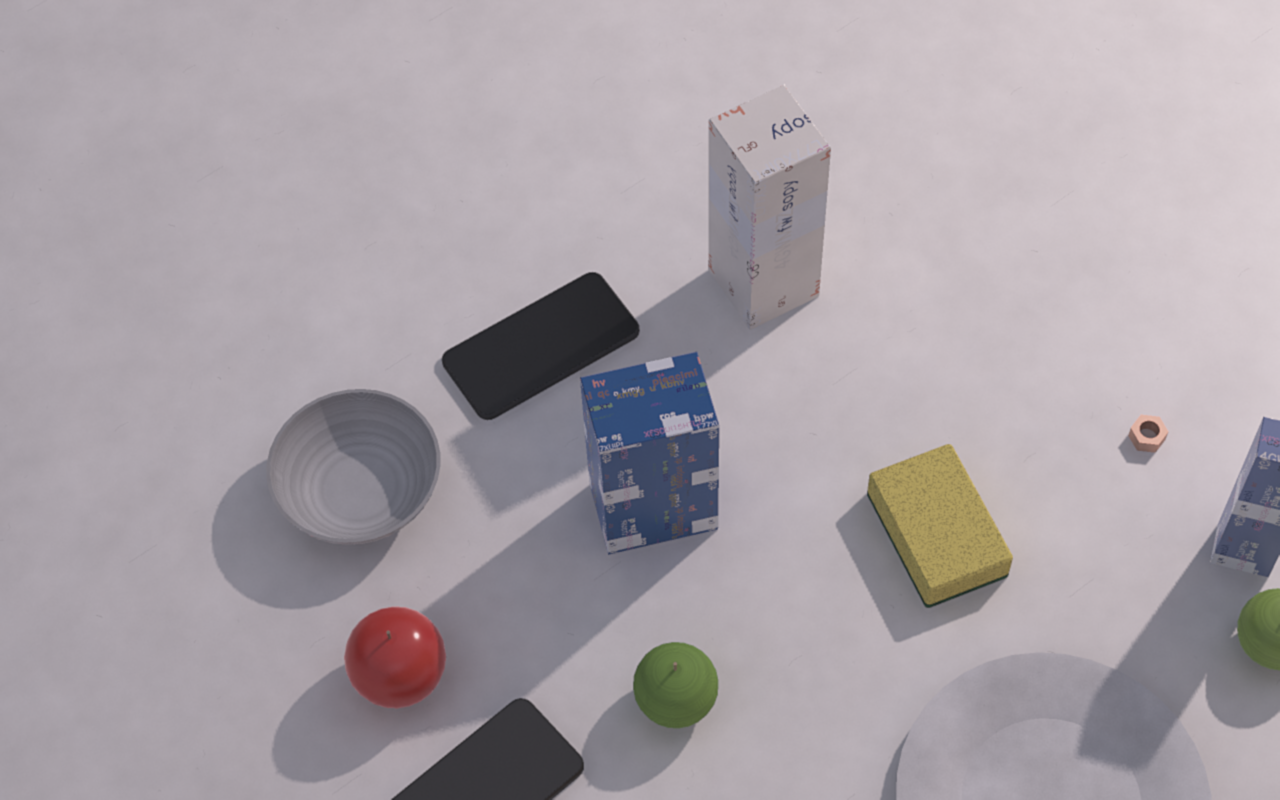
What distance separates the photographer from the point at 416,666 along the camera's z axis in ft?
5.536

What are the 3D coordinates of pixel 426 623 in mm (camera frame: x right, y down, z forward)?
(-158, 166, 1708)

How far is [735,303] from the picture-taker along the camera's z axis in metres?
1.899

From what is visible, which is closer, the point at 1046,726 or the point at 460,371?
the point at 1046,726

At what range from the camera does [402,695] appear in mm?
1693

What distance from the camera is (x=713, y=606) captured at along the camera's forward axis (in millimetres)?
1772

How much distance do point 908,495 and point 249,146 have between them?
65.9 cm

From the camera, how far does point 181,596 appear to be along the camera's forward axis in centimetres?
178.7

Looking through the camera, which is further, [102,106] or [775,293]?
[102,106]

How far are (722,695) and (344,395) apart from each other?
1.260 ft

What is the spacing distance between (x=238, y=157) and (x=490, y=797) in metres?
0.634

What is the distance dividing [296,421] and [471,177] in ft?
0.956

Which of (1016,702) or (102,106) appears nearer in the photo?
(1016,702)

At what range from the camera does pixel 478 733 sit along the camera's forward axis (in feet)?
5.628

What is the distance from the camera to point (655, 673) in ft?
5.527

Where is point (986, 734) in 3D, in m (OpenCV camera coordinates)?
(0.257, 0.248, 1.709)

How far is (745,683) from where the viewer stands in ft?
5.707
